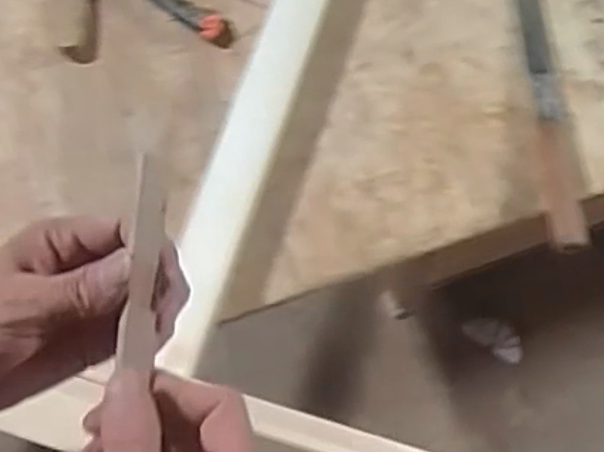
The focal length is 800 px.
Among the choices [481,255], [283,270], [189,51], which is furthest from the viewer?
[481,255]

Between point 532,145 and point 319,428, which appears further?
point 532,145

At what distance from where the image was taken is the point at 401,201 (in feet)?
2.383

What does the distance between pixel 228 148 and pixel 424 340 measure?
81.0cm

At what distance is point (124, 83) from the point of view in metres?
0.781

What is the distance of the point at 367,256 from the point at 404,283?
2.695ft

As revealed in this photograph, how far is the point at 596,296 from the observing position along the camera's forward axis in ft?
4.910

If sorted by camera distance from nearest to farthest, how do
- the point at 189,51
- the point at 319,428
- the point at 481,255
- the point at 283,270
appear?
the point at 319,428
the point at 283,270
the point at 189,51
the point at 481,255

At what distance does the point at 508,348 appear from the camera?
4.928 ft

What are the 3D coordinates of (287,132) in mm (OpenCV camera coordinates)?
(-13, -88, 757)

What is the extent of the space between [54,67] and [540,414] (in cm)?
108.2

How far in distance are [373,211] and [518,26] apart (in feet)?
0.797

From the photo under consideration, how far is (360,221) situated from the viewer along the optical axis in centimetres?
72.5

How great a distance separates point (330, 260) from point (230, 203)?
17.0 cm

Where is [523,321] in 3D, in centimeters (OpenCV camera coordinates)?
(41.5, 17.9, 150.7)

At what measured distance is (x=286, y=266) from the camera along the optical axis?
2.318 feet

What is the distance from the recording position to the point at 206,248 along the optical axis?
2.556 feet

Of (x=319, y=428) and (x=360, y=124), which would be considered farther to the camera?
(x=360, y=124)

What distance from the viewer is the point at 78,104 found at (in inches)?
30.65

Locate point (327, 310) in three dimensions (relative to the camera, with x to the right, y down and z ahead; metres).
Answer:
(0.050, 0.165, 1.588)

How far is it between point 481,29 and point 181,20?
30.1 cm

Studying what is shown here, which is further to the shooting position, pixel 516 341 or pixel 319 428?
pixel 516 341

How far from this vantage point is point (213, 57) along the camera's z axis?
79.2 cm
